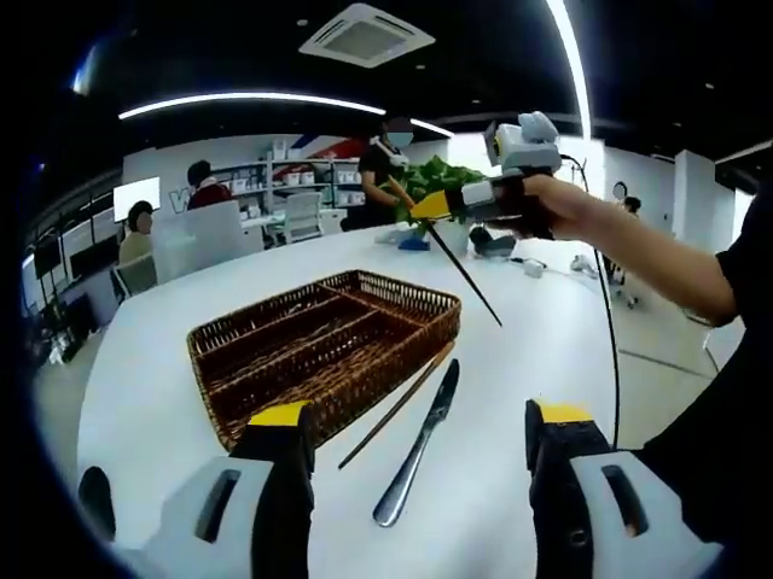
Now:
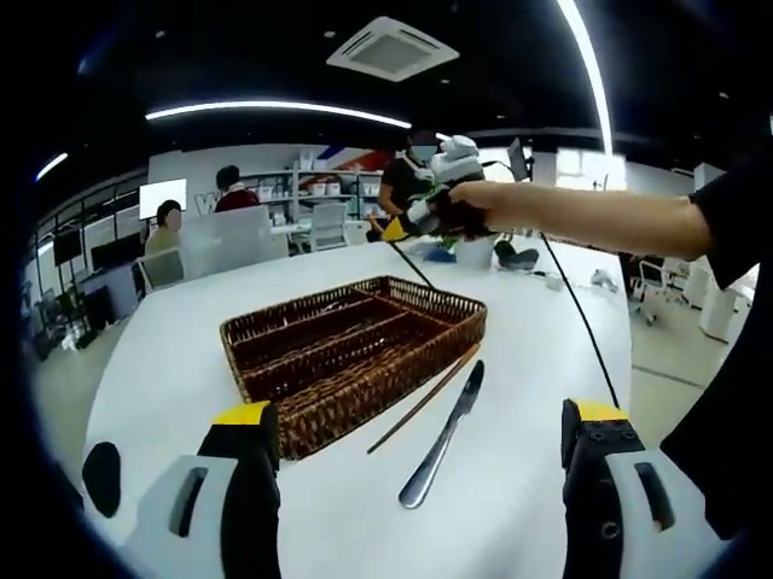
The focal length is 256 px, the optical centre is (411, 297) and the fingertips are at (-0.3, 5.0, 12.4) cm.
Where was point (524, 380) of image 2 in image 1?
[501, 379]
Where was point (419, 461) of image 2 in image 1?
[393, 475]
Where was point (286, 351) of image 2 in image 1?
[254, 358]
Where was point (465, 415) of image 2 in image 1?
[439, 423]
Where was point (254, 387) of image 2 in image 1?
[219, 404]
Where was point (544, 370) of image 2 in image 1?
[521, 366]
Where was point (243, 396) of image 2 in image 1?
[209, 415]
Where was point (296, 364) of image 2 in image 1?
[261, 374]
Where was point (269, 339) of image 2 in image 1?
[235, 348]
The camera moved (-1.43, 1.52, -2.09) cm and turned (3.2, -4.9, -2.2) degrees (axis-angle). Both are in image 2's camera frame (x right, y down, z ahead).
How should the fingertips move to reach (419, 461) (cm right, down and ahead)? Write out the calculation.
Match in image 1: (393, 475)
Lens distortion: too large to triangulate
Depth by eye ≈ 18.7 cm
Right of the camera ≈ 0.7 cm
Down from the camera ≈ 14.1 cm
Offset = (right, down, depth) - fingertips = (0.7, 14.1, 18.7) - (-0.3, 5.0, 12.4) = (1.0, 9.1, 6.3) cm
Between the fingers? no
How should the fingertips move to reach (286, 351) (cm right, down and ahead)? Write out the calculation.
Match in image 1: (254, 358)
Lens distortion: too large to triangulate
Depth by eye ≈ 32.3 cm
Right of the camera ≈ -17.5 cm
Down from the camera ≈ 7.6 cm
Offset = (right, down, depth) - fingertips = (-17.5, 7.6, 32.3) - (-0.3, 5.0, 12.4) = (-17.2, 2.6, 19.9) cm
Between the fingers? no
